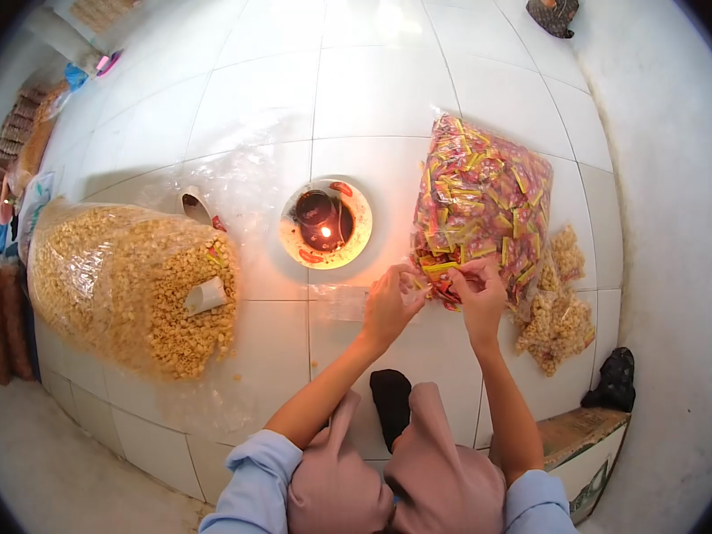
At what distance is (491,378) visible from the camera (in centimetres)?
30.0

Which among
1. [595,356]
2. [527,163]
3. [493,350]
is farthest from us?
[595,356]

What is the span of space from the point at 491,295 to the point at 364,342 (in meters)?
0.189

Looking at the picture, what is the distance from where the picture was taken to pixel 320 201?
0.526 m

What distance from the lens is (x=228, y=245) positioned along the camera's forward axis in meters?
0.569

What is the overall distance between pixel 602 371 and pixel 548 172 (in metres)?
0.622

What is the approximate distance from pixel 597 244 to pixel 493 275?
23.37 inches

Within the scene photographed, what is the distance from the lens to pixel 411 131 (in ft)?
1.990

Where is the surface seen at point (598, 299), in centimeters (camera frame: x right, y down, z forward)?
(70.2, 8.4, 55.0)

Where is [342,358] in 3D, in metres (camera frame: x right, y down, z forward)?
(-0.020, 0.130, 0.373)

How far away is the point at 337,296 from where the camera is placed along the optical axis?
0.555 m

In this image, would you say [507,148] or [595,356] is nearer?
[507,148]

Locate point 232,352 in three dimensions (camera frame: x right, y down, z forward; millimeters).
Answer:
(-276, 188, 543)

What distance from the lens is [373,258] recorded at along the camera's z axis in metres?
0.610

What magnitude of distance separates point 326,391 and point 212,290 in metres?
0.345

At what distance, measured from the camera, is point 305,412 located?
0.981ft

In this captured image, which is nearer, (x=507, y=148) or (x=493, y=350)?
(x=493, y=350)

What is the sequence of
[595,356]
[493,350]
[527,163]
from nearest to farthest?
[493,350] < [527,163] < [595,356]

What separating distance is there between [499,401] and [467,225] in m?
0.339

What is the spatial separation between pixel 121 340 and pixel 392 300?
637mm

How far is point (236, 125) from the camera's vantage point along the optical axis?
0.650 m

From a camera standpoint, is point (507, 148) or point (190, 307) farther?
point (190, 307)

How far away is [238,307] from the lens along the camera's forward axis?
55.5 cm
